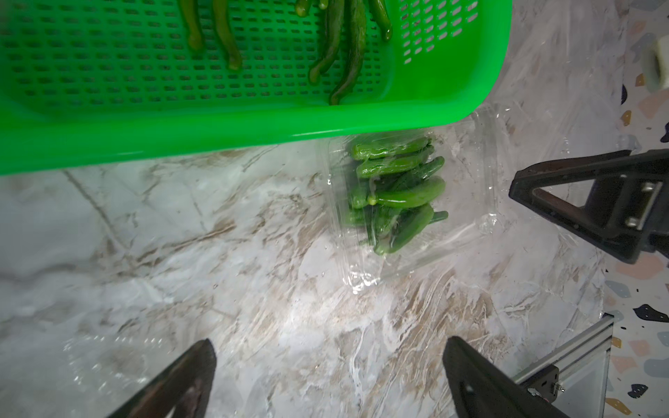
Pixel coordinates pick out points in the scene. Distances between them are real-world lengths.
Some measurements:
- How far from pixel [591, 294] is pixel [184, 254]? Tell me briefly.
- Estimated: 27.6 inches.
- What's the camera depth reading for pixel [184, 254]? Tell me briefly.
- 7.9 inches or so.
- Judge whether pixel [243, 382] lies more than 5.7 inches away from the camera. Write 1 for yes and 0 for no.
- 1
